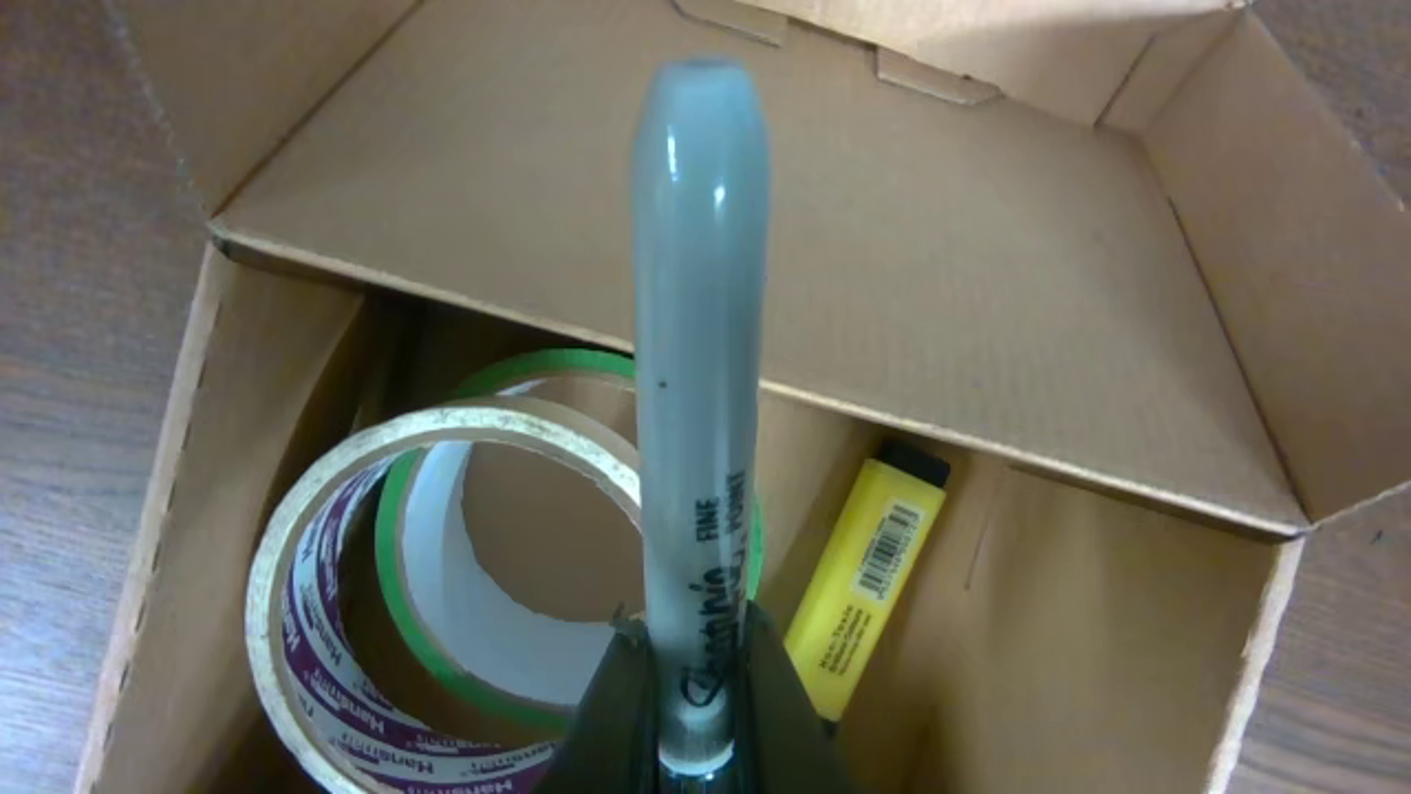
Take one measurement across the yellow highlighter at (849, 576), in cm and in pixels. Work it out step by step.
Real span ≈ 2.4 cm
Opposite edges: (819, 562), (895, 598)
Span in the image = √((895 − 819)² + (598 − 562)²) = 84 px
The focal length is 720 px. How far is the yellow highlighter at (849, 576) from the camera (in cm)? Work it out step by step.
Distance = focal length × real span ÷ span in the image = 720 × 2.4 ÷ 84 = 20.6 cm
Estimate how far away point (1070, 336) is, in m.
0.147
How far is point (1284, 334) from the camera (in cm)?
14.5
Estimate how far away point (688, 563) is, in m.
0.070
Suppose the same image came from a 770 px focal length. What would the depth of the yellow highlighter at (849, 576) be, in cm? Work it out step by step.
Distance = focal length × real span ÷ span in the image = 770 × 2.4 ÷ 84 = 22.0 cm
